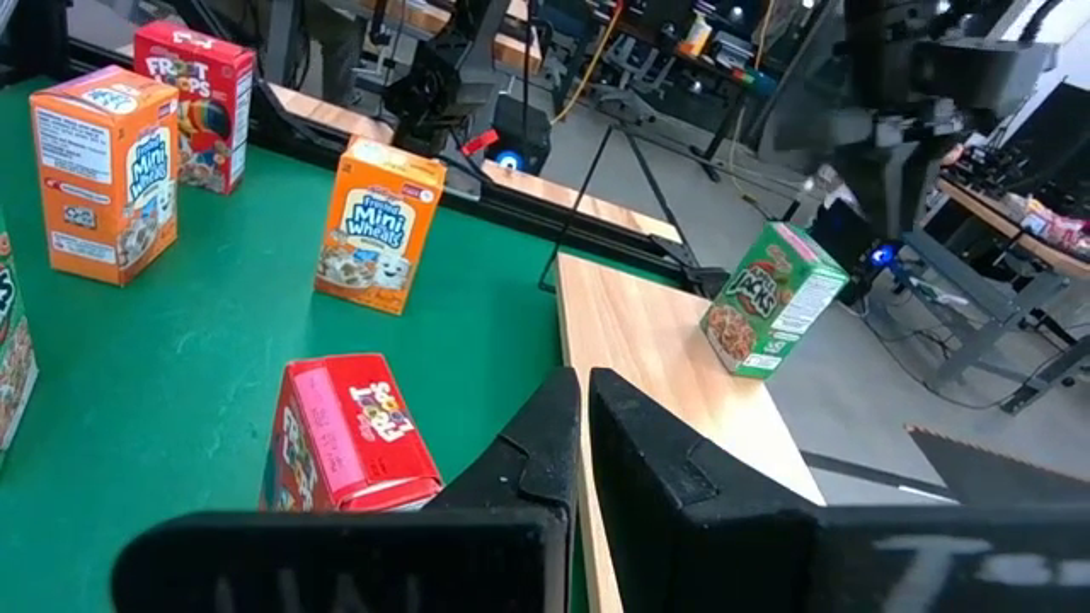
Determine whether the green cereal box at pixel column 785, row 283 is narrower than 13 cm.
Yes
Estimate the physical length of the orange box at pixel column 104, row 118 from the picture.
13 cm
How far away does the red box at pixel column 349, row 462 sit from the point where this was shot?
20 cm
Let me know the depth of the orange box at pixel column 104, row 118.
31 cm
